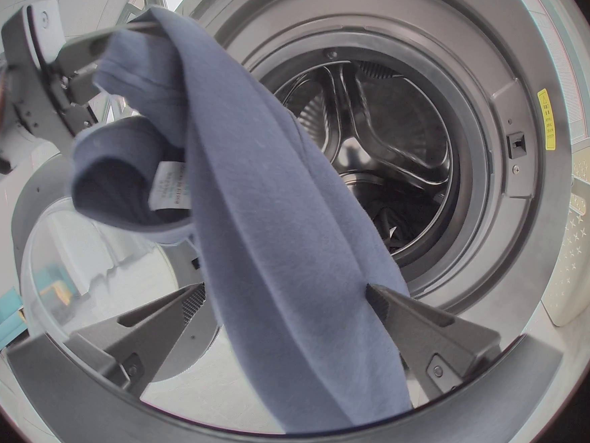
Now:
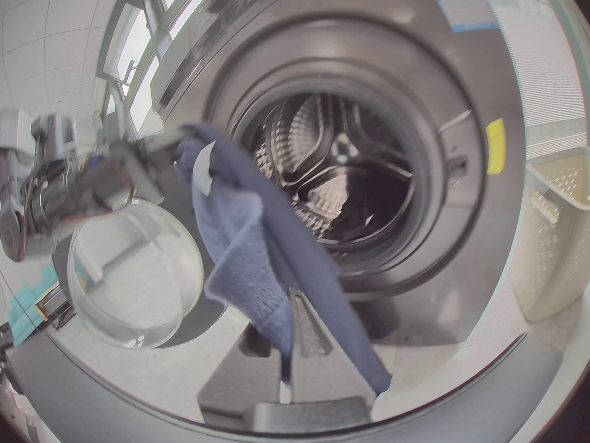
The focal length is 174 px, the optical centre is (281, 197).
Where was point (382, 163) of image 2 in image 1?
[396, 169]
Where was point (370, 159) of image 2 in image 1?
[382, 165]
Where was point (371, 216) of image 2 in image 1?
[393, 229]
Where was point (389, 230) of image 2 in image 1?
[424, 241]
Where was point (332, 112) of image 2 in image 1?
[339, 114]
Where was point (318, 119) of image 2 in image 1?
[324, 122]
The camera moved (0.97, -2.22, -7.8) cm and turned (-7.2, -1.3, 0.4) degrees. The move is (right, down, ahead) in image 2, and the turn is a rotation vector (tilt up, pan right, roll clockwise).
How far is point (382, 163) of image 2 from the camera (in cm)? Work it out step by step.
Match in image 1: (396, 169)
Lens distortion: too large to triangulate
Depth by eye ≈ 43.0 cm
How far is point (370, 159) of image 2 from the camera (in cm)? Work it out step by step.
Match in image 1: (382, 165)
Lens distortion: too large to triangulate
Depth by eye ≈ 44.1 cm
